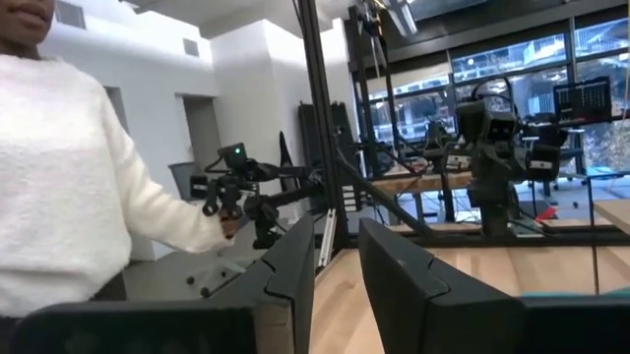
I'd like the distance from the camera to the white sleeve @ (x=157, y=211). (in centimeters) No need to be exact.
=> 78 cm, roughly.
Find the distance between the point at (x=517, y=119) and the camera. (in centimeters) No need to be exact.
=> Maybe 58 cm.
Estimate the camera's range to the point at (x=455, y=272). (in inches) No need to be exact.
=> The depth is 3 in.
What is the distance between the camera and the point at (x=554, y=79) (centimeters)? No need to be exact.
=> Depth: 415 cm.
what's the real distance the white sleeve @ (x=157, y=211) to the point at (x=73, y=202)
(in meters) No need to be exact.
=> My estimate is 0.17 m.
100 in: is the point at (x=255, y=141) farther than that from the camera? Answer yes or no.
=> yes
